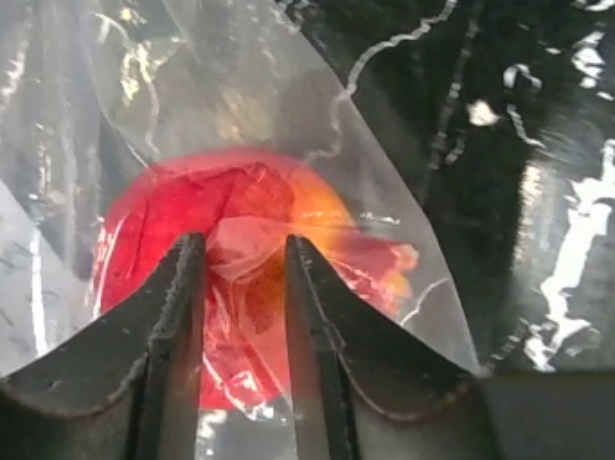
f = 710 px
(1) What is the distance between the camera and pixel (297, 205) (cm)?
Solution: Maybe 17.8 cm.
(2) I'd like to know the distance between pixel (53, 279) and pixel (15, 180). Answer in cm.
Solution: Around 3.6 cm, point to point.
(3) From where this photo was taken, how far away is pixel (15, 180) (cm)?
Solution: It's roughly 23.0 cm from the lens.
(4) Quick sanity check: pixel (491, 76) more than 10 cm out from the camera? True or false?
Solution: True.
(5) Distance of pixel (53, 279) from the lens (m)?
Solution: Looks like 0.232 m.
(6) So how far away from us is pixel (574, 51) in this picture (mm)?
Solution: Its depth is about 187 mm.
